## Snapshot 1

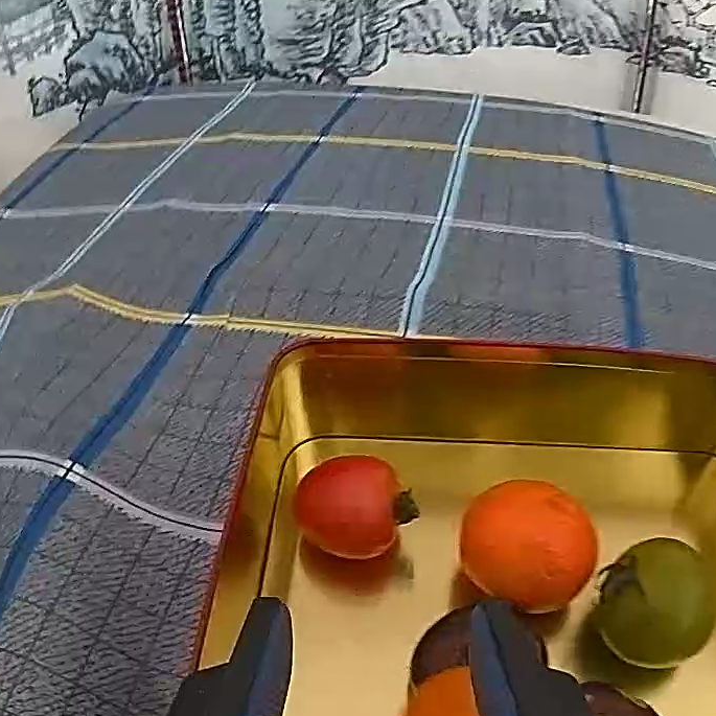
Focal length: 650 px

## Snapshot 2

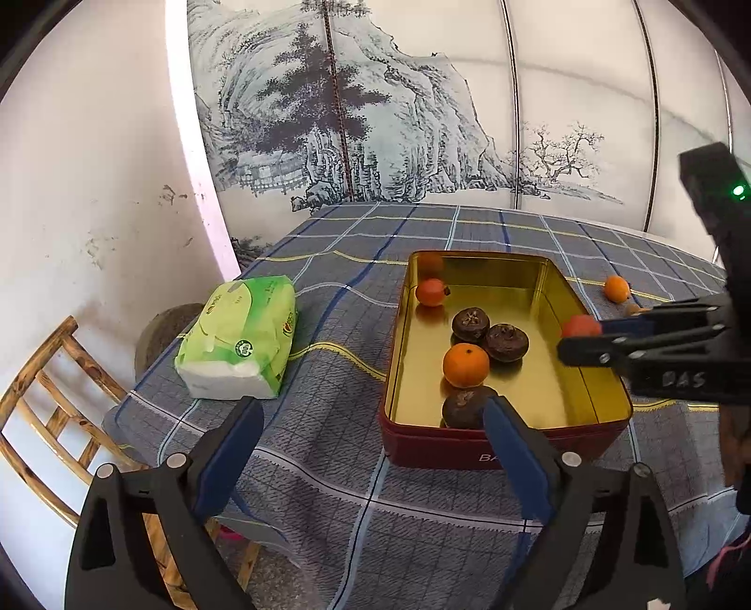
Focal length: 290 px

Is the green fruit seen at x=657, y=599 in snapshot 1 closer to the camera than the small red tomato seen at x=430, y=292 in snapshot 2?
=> yes
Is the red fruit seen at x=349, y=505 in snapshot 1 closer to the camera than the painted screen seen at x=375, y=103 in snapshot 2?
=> yes
